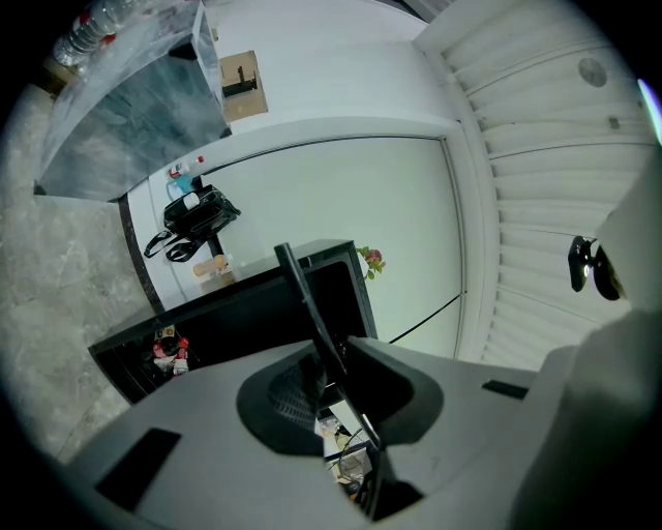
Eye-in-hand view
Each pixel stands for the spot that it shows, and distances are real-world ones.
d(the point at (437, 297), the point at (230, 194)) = 77.6 inches
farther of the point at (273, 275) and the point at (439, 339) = the point at (439, 339)
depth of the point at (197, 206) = 21.4 inches
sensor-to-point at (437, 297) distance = 56.6 inches
